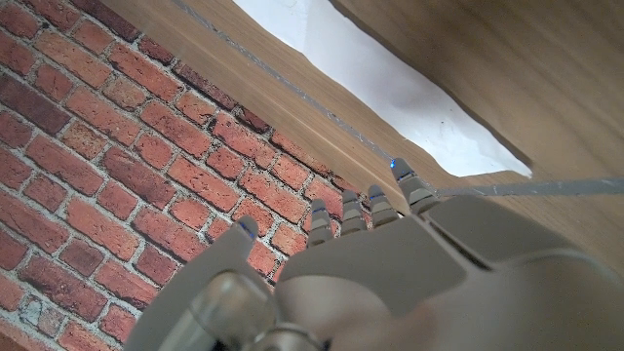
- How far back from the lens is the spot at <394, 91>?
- Approx. 0.193 m
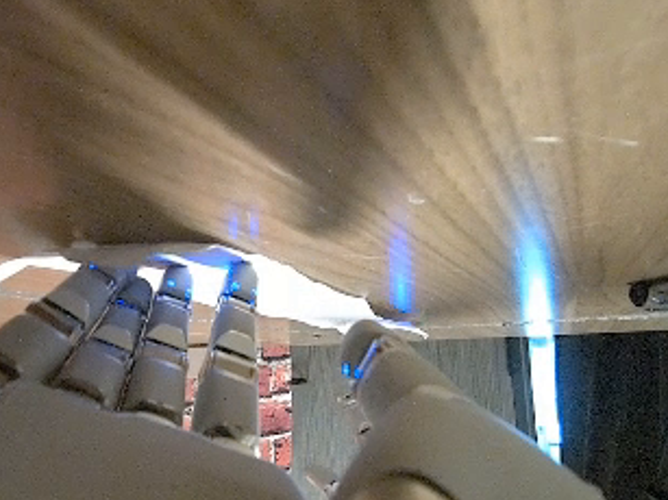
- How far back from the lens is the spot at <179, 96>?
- Approx. 0.091 m
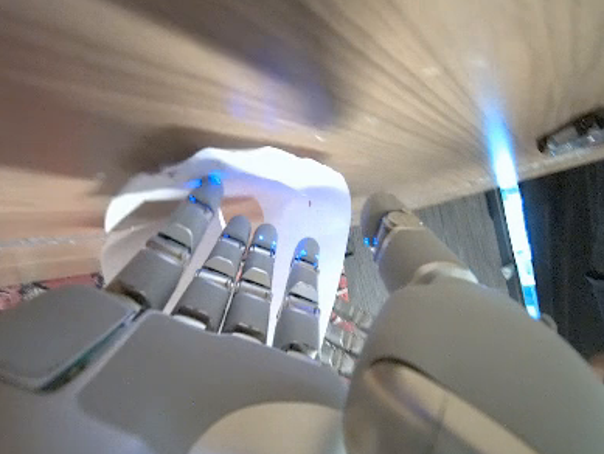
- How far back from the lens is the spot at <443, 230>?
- Approx. 1.799 m
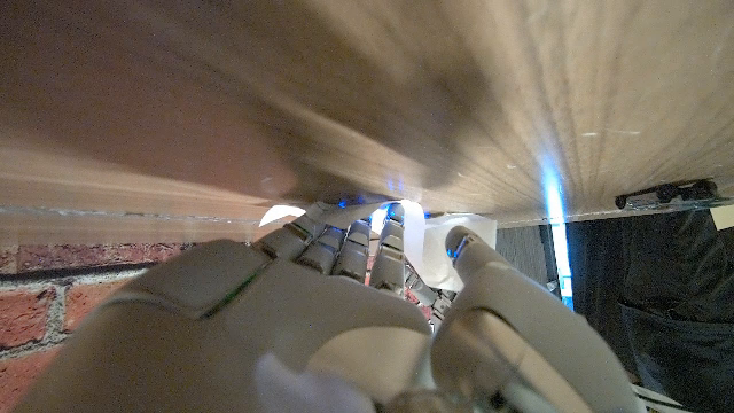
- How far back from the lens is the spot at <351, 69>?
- Approx. 0.058 m
